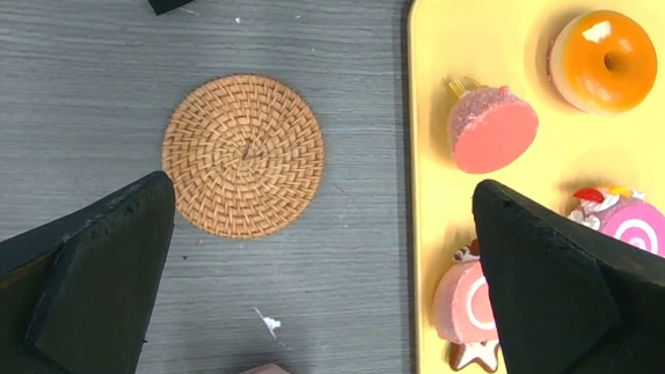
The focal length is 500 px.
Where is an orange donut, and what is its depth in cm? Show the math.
Pixel: (604, 55)
Edges: (549, 62), (656, 62)
Size in the image = 656 - 549 = 107 px
Actual size ≈ 6.7 cm
Depth = focal length * actual size / size in the image = 500 * 6.7 / 107 = 31.3 cm
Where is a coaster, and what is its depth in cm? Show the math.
Pixel: (241, 147)
Edges: (243, 75), (243, 237)
Size in the image = 237 - 75 = 162 px
Actual size ≈ 9.7 cm
Depth = focal length * actual size / size in the image = 500 * 9.7 / 162 = 29.9 cm
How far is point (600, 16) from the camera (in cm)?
31.6
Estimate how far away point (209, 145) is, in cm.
29.6
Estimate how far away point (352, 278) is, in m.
0.32
